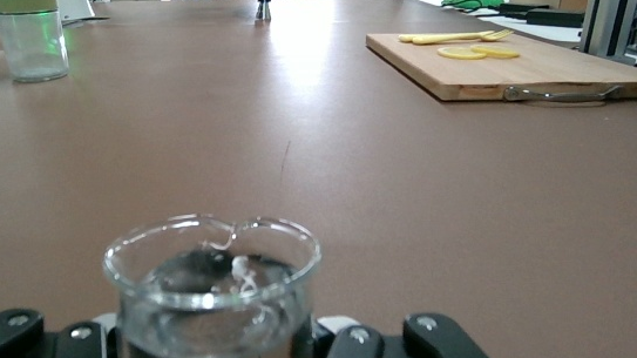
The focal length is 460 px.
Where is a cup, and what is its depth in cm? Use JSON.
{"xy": [212, 330], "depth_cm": 10.0}
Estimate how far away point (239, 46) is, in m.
0.76
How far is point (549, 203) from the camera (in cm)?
25.7
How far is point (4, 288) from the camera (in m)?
0.20
